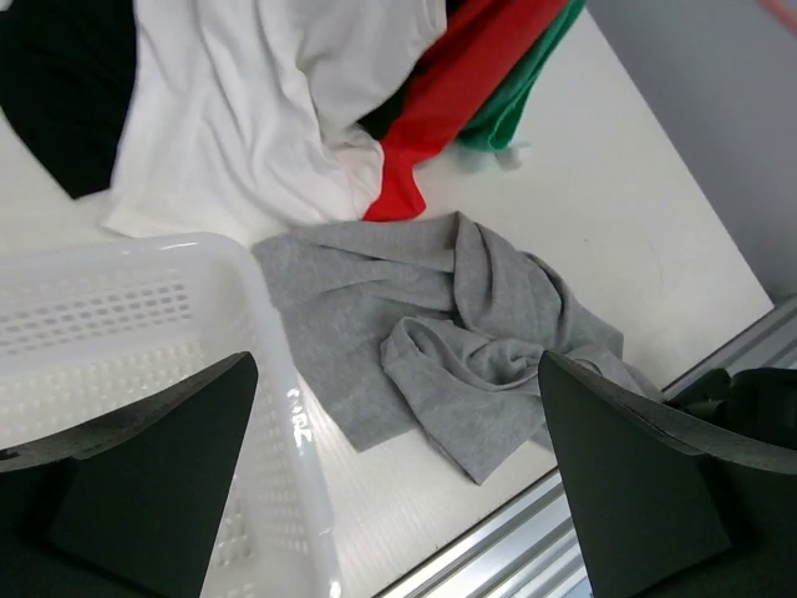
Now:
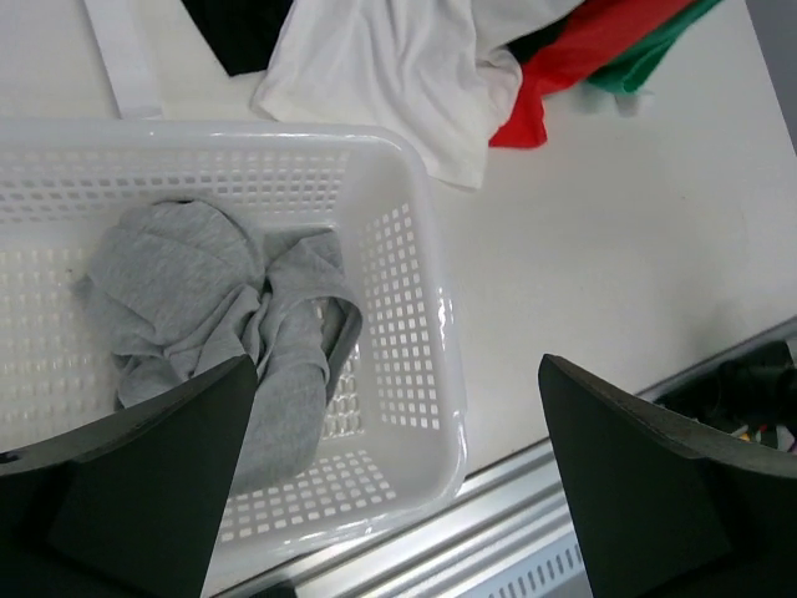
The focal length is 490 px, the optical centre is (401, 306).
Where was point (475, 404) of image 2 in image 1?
[385, 501]
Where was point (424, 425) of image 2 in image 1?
[297, 548]
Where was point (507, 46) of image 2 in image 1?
[360, 126]
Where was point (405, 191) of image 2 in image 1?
[242, 292]
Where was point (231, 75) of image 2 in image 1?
[74, 198]
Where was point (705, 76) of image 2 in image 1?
[585, 120]
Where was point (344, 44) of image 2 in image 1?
[190, 151]
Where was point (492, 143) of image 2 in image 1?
[367, 221]
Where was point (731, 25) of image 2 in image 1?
[601, 71]
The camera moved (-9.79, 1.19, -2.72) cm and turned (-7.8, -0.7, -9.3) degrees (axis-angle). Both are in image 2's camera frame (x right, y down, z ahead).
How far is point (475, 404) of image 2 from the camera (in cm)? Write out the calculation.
Match in image 1: (385, 501)
Lens distortion: small
Without the rotation = (385, 501) rotated by (7.8, 0.7, 9.3) degrees = (367, 423)
Parallax in x = 367 − 475 = -108 px
Pixels from centre = 367 − 401 = -34 px
Depth = (focal length × move right − pixels from centre × move ahead) / parallax = (490 × (-9.79) − (-34) × (-2.72)) / (-108) = (-4797.1 − 92.48) / (-108) = -4889.58 / (-108) = 45.3 cm
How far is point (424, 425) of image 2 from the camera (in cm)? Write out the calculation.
Match in image 1: (297, 548)
Lens distortion: small
Without the rotation = (297, 548) rotated by (7.8, 0.7, 9.3) degrees = (278, 452)
Parallax in x = 278 − 424 = -146 px
Pixels from centre = 278 − 401 = -123 px
Depth = (focal length × move right − pixels from centre × move ahead) / parallax = (490 × (-9.79) − (-123) × (-2.72)) / (-146) = (-4797.1 − 334.56) / (-146) = -5131.66 / (-146) = 35.1 cm
